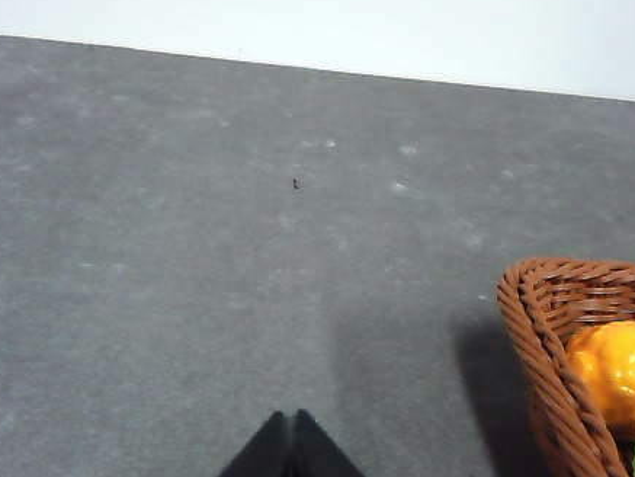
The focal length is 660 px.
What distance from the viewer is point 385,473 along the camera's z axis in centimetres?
26.8

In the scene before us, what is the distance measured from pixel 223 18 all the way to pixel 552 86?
1.227 ft

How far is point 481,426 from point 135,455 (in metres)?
0.152

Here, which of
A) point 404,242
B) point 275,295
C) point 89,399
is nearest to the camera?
point 89,399

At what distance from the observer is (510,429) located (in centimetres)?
29.9

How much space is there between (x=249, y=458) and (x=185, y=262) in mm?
289

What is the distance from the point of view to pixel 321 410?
0.294 m

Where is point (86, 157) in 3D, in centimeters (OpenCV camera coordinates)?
(-16.9, -5.9, 48.3)

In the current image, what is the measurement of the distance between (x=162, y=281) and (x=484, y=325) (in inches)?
7.10

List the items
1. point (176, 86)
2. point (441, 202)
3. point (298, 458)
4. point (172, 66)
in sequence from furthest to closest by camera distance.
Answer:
point (172, 66)
point (176, 86)
point (441, 202)
point (298, 458)

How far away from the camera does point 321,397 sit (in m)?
0.301

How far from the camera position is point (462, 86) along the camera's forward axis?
751mm

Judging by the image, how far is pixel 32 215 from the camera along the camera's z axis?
40.6cm

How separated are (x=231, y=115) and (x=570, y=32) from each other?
392 mm

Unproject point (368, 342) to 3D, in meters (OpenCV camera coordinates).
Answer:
(0.026, 0.054, 0.341)

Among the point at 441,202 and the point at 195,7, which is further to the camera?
the point at 195,7

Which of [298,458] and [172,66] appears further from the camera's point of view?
[172,66]

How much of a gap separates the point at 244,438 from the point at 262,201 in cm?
21.6

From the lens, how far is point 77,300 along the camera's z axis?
34.0 centimetres

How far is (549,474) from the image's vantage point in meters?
0.278

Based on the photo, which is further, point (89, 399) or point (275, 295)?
point (275, 295)

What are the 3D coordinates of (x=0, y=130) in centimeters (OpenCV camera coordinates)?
(-24.2, -8.3, 50.5)

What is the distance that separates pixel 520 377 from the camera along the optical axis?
331 millimetres
